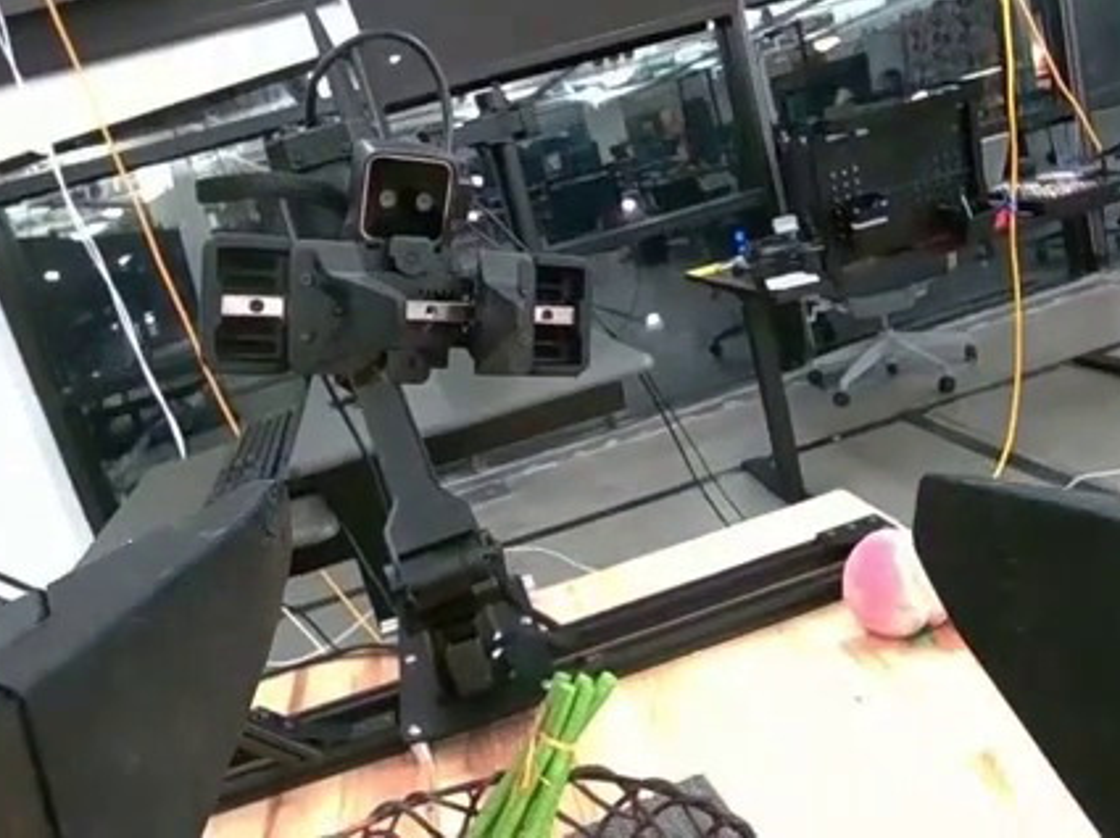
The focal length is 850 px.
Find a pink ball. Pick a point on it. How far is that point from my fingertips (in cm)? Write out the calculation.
Where the fingertips would meet: at (609, 506), depth ~ 10.9 cm
Pink ball: at (894, 604), depth ~ 62.4 cm
Ahead = object depth - fingertip depth = 62.4 - 10.9 = 51.5 cm
Right of the fingertips ~ 26.0 cm
Down from the fingertips ~ 16.1 cm
Total distance = sqrt(ahead**2 + right**2 + down**2) = sqrt(51.5**2 + 26.0**2 + 16.1**2) = 59.9 cm
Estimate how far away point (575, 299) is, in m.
0.414
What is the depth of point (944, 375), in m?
3.427
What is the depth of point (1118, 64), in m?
4.076
